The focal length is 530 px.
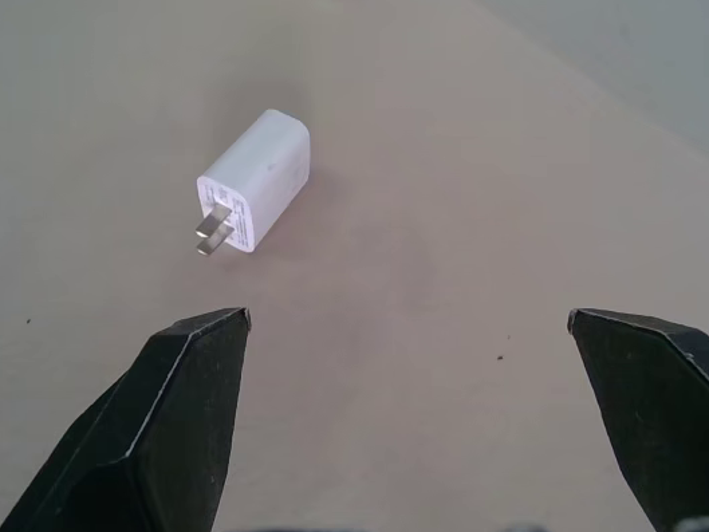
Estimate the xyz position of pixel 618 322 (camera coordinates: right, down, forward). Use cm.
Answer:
(4.4, 0.9, 8.5)

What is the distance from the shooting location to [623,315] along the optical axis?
0.091 metres

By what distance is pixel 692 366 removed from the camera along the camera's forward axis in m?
0.068

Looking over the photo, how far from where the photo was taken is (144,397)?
6.5 cm

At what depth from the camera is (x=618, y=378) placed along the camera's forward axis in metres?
0.085

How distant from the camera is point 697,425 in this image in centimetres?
6.6

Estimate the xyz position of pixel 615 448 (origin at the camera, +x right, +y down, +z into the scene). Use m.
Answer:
(0.043, 0.030, 0.085)

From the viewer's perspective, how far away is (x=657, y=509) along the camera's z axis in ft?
0.243

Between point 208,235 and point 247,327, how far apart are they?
0.114 meters

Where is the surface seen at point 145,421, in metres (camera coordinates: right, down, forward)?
(-0.025, 0.018, 0.062)

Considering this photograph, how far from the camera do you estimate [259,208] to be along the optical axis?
0.210m

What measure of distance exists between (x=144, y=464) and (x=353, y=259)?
0.589 ft

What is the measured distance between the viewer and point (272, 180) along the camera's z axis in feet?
0.694

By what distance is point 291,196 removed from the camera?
0.232 meters
